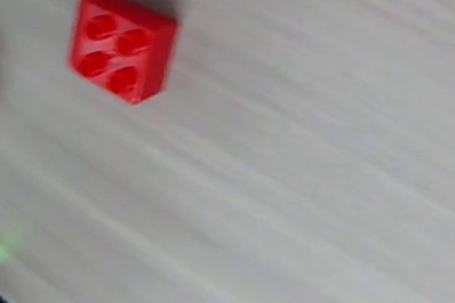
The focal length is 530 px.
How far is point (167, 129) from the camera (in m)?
0.22
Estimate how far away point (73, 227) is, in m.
0.27
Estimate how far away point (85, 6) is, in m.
0.19
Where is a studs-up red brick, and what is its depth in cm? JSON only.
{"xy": [122, 41], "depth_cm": 18.7}
